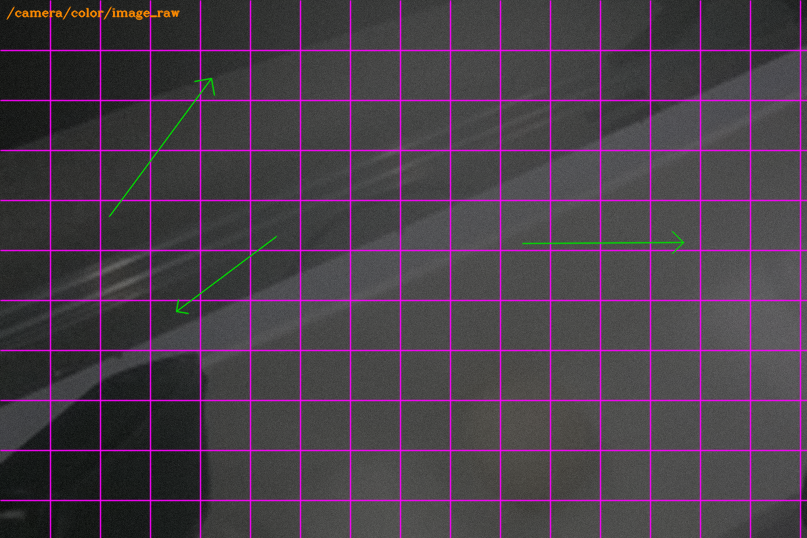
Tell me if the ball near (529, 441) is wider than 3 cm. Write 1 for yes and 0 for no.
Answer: 1
